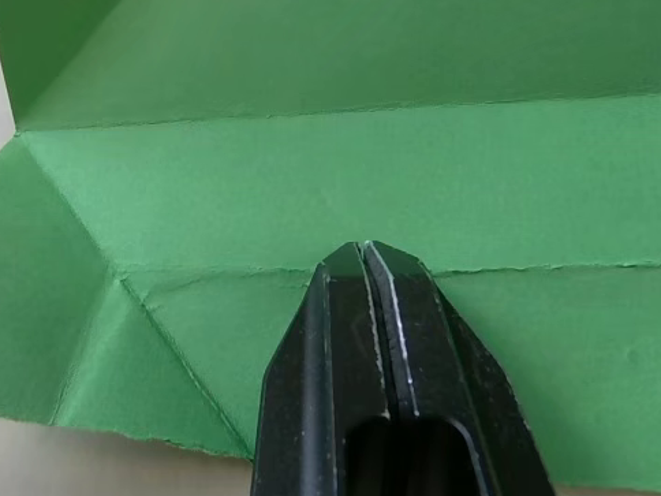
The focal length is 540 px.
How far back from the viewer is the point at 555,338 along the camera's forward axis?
0.092m

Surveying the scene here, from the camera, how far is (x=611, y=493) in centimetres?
8.1

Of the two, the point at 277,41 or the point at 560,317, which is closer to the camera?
the point at 560,317

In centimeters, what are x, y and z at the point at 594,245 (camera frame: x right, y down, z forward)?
(4.8, -0.1, 9.7)

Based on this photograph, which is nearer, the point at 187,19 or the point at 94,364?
the point at 94,364

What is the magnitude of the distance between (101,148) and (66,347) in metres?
0.051

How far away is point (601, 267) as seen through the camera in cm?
9.6

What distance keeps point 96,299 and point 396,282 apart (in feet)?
0.206

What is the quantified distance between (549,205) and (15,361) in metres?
0.101

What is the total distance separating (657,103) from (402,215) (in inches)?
2.27

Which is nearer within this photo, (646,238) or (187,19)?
(646,238)

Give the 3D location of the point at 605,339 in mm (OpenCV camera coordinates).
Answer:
(46, 15, 91)

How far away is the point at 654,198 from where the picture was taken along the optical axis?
100 millimetres

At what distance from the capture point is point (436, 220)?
0.348 feet

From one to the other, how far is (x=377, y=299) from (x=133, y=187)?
0.234 feet

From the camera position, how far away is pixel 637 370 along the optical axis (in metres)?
0.088

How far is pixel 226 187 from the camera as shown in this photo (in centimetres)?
11.7

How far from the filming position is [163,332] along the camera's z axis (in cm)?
10.3

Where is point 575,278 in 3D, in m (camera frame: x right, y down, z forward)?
(0.043, 0.005, 0.096)

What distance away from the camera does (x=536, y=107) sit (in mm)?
112

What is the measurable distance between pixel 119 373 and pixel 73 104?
2.86 inches
